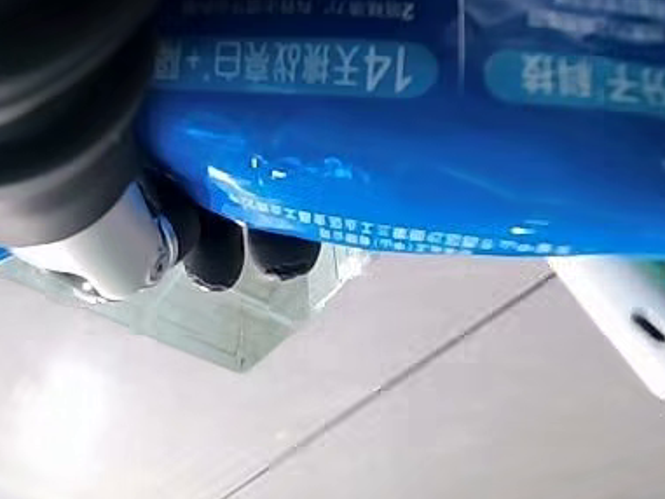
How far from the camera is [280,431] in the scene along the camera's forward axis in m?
0.993

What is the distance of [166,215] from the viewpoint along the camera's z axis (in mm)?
100

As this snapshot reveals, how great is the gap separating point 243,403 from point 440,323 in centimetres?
35.3

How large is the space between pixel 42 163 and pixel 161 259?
1.72 inches

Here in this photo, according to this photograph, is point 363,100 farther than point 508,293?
No

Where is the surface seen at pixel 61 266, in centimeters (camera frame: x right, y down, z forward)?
(-4.7, 0.3, 9.0)

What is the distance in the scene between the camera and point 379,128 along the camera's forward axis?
76 mm

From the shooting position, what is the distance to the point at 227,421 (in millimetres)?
965

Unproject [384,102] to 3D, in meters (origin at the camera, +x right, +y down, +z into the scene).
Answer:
(0.007, -0.020, 0.076)

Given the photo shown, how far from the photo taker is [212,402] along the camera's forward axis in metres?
0.925

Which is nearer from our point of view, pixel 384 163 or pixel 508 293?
pixel 384 163

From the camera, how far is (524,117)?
0.076m

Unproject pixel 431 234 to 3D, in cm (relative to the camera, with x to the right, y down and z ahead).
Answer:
(1.4, -0.2, 8.5)

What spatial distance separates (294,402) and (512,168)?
2.979ft

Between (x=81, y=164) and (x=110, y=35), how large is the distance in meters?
0.017

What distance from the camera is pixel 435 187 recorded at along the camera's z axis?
7.8cm

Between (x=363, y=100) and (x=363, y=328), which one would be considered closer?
(x=363, y=100)

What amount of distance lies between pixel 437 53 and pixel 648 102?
26 millimetres

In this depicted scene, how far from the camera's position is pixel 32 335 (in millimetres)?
792

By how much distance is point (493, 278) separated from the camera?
77.8 centimetres
